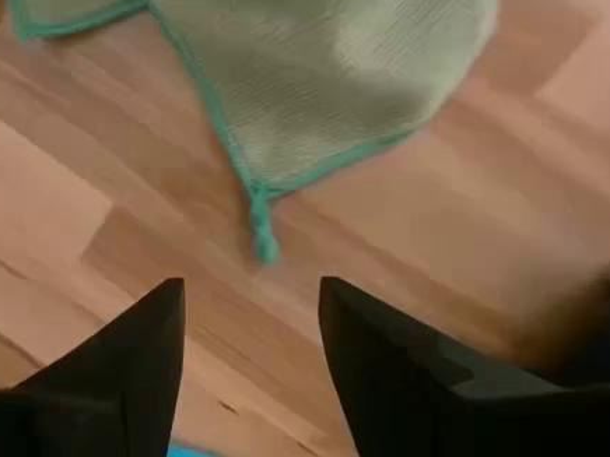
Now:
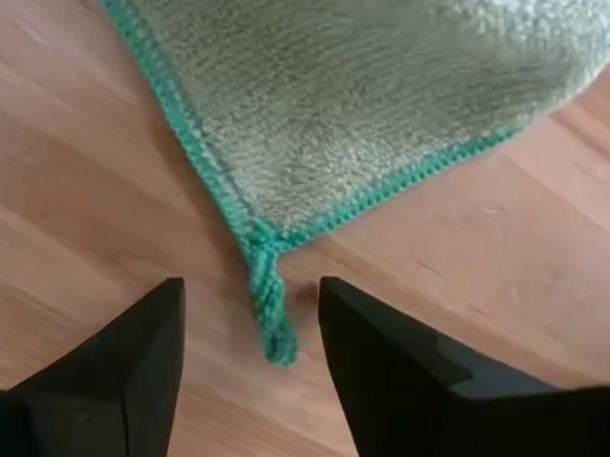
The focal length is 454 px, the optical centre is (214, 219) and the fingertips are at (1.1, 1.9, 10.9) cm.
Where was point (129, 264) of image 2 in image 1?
[190, 202]
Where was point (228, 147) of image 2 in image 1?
[243, 136]
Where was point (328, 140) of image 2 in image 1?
[296, 135]
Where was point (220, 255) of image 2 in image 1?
[235, 198]
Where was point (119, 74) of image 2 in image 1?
[191, 101]
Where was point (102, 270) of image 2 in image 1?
[174, 204]
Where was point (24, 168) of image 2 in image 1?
[138, 144]
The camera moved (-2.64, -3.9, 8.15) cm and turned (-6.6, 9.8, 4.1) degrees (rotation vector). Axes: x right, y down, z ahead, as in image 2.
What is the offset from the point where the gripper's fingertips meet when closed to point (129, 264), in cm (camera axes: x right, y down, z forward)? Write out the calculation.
In image 1: (190, 202)
Lens distortion: small
With the camera's turn undone = (190, 202) rotated by (6.6, -9.8, -4.1) degrees = (107, 153)
Parallax in y = 153 - 264 = -111 px
Pixels from centre = 153 - 219 = -66 px
Depth = (focal length * move down - pixels from centre * move ahead) / parallax = (454 * (-3.9) - (-66) * 8.15) / (-111) = (-1770.6 - (-537.9)) / (-111) = -1232.7 / (-111) = 11.1 cm
Right of the camera = (x - centre x) * depth / focal length = (129 - 214) * 11.1 / 454 = -2.1 cm
Down from the camera = (y - centre y) * depth / focal length = (264 - 219) * 11.1 / 454 = 1.1 cm
From the fingertips = (right, down, depth) - fingertips = (-2.1, 1.1, 11.1) - (1.1, 1.9, 10.9) = (-3.2, -0.8, 0.2) cm
Is that point where the fingertips would close? maybe
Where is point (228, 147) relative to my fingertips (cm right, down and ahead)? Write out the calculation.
In image 1: (243, 136)
Lens distortion: small
With the camera's turn undone = (243, 136) rotated by (6.6, -9.8, -4.1) degrees = (157, 81)
Parallax in x = 157 - 228 = -71 px
Pixels from centre = 157 - 214 = -57 px
Depth = (focal length * move right - pixels from centre * move ahead) / parallax = (454 * (-2.64) - (-57) * 8.15) / (-71) = (-1198.56 - (-464.55)) / (-71) = -734.01 / (-71) = 10.3 cm
Right of the camera = (x - centre x) * depth / focal length = (228 - 214) * 10.3 / 454 = 0.3 cm
Down from the camera = (y - centre y) * depth / focal length = (147 - 219) * 10.3 / 454 = -1.6 cm
From the fingertips = (right, down, depth) - fingertips = (0.3, -1.6, 10.3) - (1.1, 1.9, 10.9) = (-0.8, -3.5, -0.6) cm
Is that point where the fingertips would close? no
